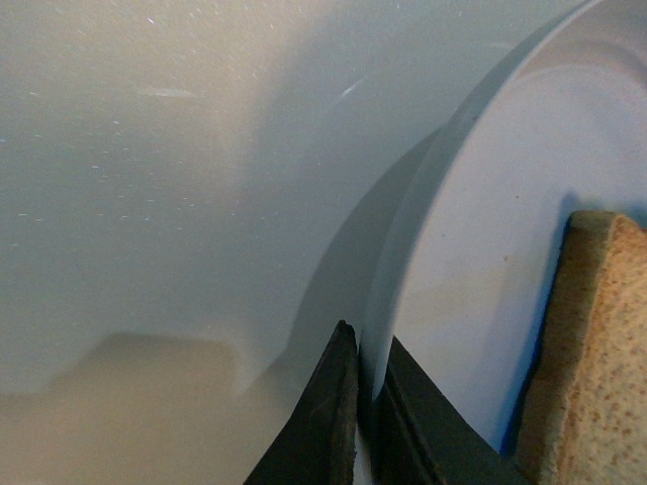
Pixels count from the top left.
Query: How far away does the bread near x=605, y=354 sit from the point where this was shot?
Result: 0.127 metres.
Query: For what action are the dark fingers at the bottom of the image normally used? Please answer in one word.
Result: Gripping
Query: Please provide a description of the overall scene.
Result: A white plate holding a piece of brown bread rests on a smooth, shiny grey surface. Two dark gripper fingers are positioned on either side of the plate's rim, and soft shadows fall across the surface.
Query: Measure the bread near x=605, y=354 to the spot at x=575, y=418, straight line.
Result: 0.022 metres.
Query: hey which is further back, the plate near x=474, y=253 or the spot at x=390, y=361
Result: The plate near x=474, y=253.
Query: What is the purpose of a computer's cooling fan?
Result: It moves air to carry heat away from the computer's components.
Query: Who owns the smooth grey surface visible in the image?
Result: The photo cannot show that.
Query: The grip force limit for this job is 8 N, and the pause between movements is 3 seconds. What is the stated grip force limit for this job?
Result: It is 8 N.
